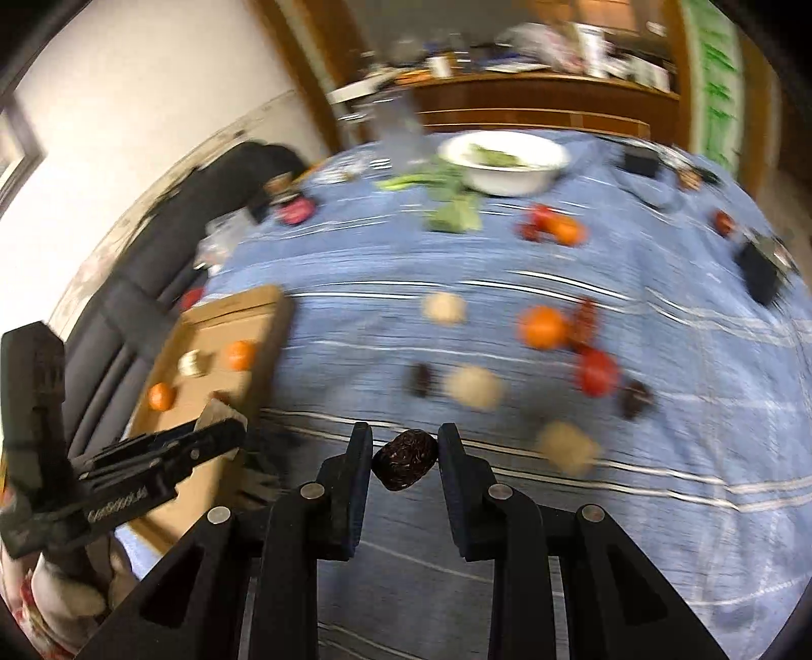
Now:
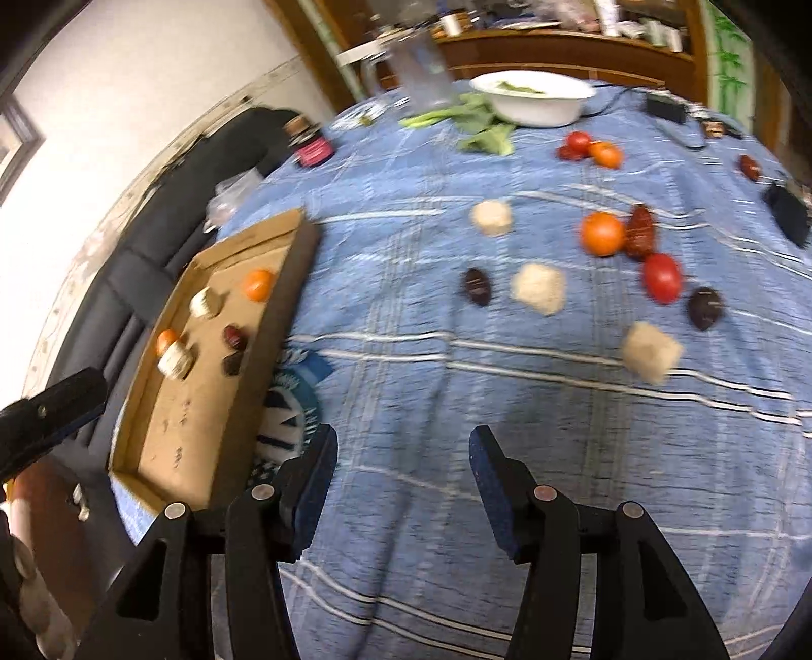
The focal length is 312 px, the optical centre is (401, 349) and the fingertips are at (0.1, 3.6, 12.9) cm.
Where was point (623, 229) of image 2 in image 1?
[564, 322]
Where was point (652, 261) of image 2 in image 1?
[588, 355]
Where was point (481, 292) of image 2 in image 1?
[423, 388]
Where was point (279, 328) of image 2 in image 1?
[256, 400]
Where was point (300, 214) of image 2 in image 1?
[277, 290]
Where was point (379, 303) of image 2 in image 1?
[340, 388]
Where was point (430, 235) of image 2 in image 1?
[388, 323]
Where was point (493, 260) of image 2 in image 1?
[440, 352]
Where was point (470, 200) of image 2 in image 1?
[429, 288]
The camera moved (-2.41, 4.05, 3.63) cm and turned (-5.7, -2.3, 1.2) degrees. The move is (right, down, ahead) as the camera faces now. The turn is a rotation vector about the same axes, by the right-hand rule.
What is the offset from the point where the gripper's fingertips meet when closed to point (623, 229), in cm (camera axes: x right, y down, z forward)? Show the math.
Same point in image 1: (564, 322)
Lens distortion: too large to triangulate
Estimated depth ~ 15.8 cm
Right of the camera ~ 14.9 cm
Down from the camera ~ -8.1 cm
Offset = (right, down, depth) - fingertips = (14.9, -8.1, 15.8) - (0.1, 3.6, 12.9) = (14.8, -11.7, 2.9) cm
Between the fingers? no
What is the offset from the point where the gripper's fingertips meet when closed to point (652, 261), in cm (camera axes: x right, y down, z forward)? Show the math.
Same point in image 1: (588, 355)
Lens distortion: too large to triangulate
Estimated depth ~ 13.9 cm
Right of the camera ~ 15.4 cm
Down from the camera ~ -5.4 cm
Offset = (right, down, depth) - fingertips = (15.4, -5.4, 13.9) - (0.1, 3.6, 12.9) = (15.3, -9.0, 1.0) cm
Between the fingers? no
